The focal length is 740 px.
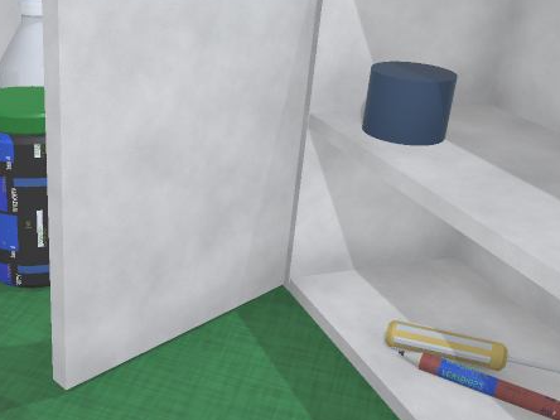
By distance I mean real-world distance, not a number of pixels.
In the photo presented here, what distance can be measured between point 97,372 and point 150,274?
0.070 meters

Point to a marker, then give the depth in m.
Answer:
(507, 391), 0.463 m

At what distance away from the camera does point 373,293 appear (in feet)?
1.877

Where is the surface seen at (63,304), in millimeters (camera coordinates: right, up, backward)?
(-123, -54, -413)

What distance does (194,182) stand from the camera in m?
0.464

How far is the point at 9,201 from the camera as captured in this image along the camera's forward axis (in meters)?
0.506

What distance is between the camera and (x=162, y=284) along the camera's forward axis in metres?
0.473

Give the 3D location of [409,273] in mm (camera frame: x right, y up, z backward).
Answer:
(101, -50, -608)

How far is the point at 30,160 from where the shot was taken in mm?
496

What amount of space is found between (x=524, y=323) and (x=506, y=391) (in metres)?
0.105

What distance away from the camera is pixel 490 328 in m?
0.545

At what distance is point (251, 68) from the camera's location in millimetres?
470

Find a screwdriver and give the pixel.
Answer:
(466, 348)

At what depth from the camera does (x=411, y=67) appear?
0.496m

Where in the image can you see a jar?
(11, 186)
